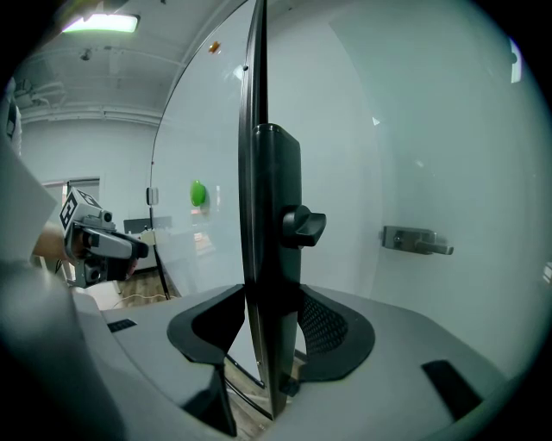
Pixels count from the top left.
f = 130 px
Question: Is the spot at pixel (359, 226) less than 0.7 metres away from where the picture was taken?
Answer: Yes

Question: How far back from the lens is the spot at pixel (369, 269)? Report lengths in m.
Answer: 0.405

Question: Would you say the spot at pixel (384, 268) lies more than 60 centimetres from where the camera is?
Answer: No

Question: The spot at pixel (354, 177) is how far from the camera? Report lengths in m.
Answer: 0.410

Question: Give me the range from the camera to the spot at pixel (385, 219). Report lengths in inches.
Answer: 14.3

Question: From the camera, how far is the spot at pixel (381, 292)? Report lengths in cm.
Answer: 37.0

